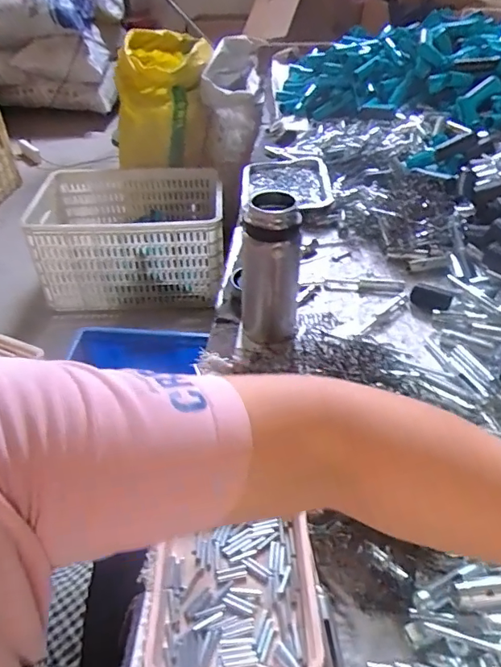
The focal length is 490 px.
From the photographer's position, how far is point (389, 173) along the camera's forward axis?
3.468 ft

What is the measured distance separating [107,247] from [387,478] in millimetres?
1414

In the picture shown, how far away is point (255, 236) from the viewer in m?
0.612

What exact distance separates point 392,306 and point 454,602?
0.458 metres

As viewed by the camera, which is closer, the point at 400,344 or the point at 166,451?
the point at 166,451

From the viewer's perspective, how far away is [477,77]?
44.75 inches

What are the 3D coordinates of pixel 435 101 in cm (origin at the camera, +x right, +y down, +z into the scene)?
(45.5, -57.2, 119.7)

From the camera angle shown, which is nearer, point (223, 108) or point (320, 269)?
point (320, 269)

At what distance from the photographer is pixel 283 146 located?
128.4 centimetres

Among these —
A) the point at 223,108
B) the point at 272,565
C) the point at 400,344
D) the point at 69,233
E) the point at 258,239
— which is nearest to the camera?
the point at 272,565

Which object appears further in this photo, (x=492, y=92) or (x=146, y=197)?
(x=146, y=197)

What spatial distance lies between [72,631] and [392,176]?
3.184 feet

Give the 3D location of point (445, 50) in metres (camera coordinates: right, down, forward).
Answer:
(0.515, -0.750, 1.286)

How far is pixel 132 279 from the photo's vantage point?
5.403ft

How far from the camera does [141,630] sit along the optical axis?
0.423m

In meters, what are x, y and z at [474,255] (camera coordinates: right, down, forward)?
(0.394, -0.136, 0.853)

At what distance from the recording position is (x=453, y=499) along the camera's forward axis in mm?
300

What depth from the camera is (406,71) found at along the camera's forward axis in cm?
129.8

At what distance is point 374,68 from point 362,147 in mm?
337

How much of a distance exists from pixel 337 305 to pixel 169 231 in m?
0.883

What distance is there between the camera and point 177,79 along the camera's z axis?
1.753 m

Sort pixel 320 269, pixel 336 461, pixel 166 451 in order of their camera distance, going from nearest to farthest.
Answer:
pixel 166 451, pixel 336 461, pixel 320 269

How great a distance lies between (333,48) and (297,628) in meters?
1.488
